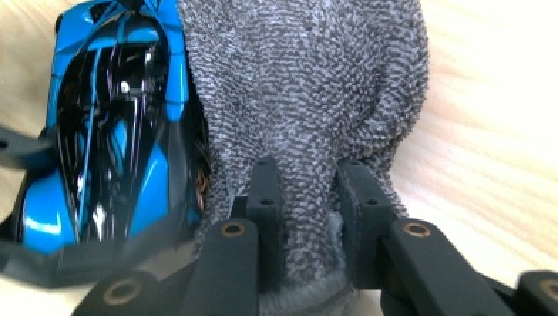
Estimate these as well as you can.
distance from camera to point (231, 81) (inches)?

4.0

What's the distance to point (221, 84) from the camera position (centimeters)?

10.4

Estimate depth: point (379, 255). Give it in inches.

2.8

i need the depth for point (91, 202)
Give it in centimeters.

10.2

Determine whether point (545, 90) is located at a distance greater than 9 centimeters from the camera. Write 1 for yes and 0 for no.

1

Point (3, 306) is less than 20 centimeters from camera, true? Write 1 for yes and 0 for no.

1

